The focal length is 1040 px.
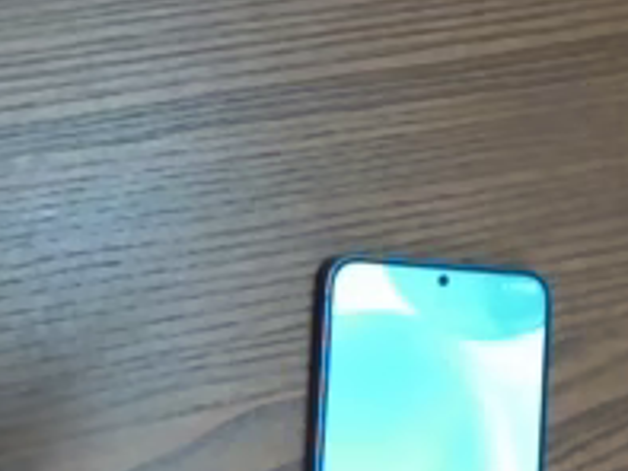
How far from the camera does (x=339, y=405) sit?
0.303 meters

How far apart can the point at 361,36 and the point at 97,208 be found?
0.323 ft

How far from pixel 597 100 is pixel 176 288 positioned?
0.156m

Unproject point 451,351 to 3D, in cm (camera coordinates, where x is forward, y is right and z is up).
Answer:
(31.8, 4.0, -3.5)

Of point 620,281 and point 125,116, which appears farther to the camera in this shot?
point 620,281

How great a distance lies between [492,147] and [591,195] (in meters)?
0.039

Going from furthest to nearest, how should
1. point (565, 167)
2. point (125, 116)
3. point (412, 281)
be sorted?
point (565, 167)
point (412, 281)
point (125, 116)

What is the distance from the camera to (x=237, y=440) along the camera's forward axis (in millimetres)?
301

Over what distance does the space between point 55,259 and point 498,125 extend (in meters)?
0.148

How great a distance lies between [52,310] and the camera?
28.2 cm

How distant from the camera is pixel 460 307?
12.61 inches

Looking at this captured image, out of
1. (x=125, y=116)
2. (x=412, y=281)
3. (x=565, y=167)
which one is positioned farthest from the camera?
(x=565, y=167)

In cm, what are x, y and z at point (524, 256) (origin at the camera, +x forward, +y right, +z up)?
(34.2, 6.6, -0.7)

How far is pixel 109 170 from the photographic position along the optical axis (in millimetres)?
290

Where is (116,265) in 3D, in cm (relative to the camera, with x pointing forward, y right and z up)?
(28.9, -5.6, -0.9)

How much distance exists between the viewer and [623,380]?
0.354 metres

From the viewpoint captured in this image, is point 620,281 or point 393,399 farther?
point 620,281

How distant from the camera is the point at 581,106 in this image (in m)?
0.353

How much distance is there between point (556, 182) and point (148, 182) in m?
0.136

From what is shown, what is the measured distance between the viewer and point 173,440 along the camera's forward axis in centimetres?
29.3

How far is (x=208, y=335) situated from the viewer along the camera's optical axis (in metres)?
0.299

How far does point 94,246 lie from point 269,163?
0.058 m

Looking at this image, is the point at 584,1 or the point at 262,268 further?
the point at 584,1
